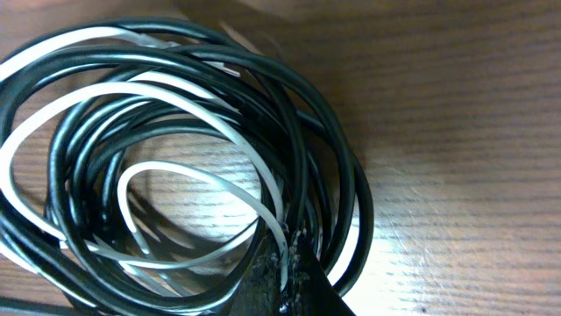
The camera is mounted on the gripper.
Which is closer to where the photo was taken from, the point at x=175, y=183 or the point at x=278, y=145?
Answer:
The point at x=278, y=145.
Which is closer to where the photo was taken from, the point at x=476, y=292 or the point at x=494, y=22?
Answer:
The point at x=494, y=22.
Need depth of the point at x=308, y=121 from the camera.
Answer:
9.7 cm.
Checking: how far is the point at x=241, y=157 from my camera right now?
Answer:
11.1 cm.
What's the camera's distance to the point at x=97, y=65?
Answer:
9.2 cm.
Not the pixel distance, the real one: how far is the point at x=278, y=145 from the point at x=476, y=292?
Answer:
9.5 cm.
